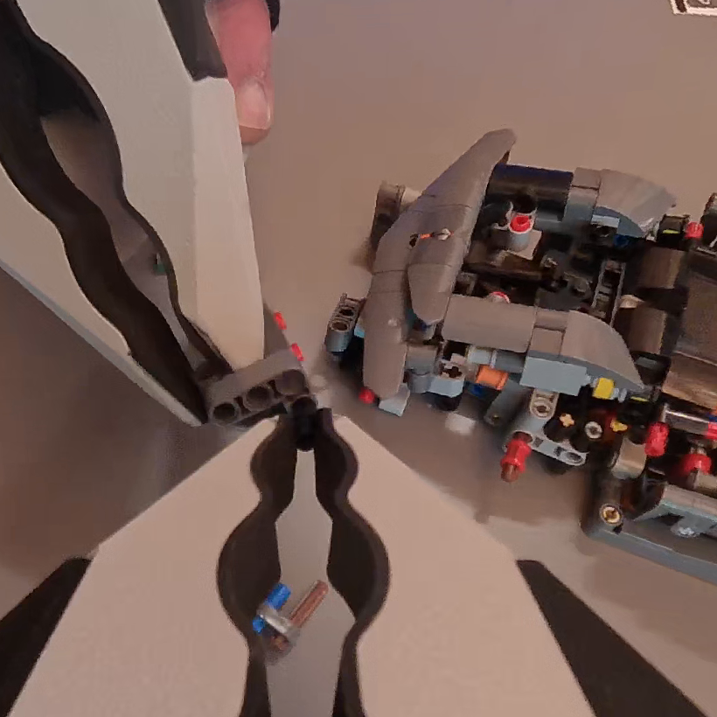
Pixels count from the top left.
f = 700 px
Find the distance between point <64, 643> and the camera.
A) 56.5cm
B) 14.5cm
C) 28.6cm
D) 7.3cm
D
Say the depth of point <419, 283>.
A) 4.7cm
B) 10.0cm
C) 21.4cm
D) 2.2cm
C
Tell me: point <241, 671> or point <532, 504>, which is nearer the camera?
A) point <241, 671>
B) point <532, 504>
A
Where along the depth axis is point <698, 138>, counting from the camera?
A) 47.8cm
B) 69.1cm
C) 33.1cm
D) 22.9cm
C
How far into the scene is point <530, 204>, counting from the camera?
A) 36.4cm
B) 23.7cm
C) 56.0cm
B
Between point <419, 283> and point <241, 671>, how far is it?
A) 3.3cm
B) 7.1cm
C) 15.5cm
C
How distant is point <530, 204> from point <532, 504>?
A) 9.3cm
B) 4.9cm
A
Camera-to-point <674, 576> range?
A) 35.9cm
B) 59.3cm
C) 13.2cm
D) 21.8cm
D
